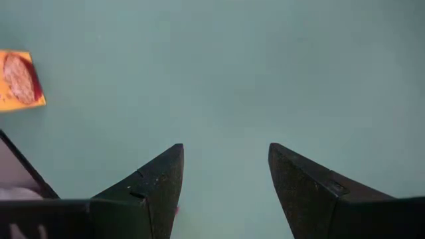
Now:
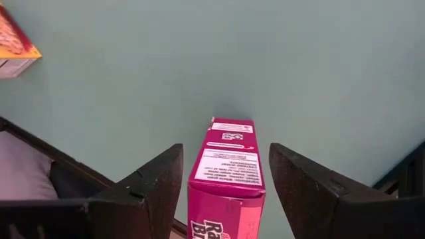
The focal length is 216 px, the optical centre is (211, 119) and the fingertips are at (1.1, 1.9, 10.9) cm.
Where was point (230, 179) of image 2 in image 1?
out of view
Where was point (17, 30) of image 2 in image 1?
[35, 83]
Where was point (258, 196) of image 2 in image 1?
out of view
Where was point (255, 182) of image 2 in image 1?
out of view
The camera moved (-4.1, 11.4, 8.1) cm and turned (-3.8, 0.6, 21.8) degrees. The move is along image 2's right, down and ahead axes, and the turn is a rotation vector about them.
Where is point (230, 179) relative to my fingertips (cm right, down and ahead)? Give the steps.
Same point in image 1: out of view, so can't triangulate
Depth: about 12.0 cm
Right of the camera = (x - centre x) * depth / focal length = (230 - 211) * 12.0 / 216 = 1.1 cm
Down from the camera = (y - centre y) * depth / focal length = (179 - 119) * 12.0 / 216 = 3.3 cm
Offset = (right, down, depth) - fingertips = (1.1, 3.3, 12.0) - (1.1, 1.9, 10.9) = (0.0, 1.4, 1.1) cm
If I closed now, would that point be between the fingertips? maybe
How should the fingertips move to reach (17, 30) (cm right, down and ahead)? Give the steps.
Same point in image 1: (35, 83)
Lens distortion: small
With the camera's turn undone = (35, 83) rotated by (3.8, -0.6, -21.8) degrees = (27, 138)
Disparity in y = 138 - 30 = 108 px
Pixels from centre = 138 - 119 = 19 px
Depth = (focal length * move down - pixels from centre * move ahead) / disparity = (216 * 11.4 - 19 * 8.1) / 108 = (2462.4 - 153.9) / 108 = 2308.5 / 108 = 21.4 cm
Right of the camera: about -19.4 cm
Down from the camera: about -8.9 cm
Offset = (right, down, depth) - fingertips = (-19.4, -8.9, 21.4) - (1.1, 1.9, 10.9) = (-20.5, -10.8, 10.5) cm
If I closed now, would that point be between the fingertips? no
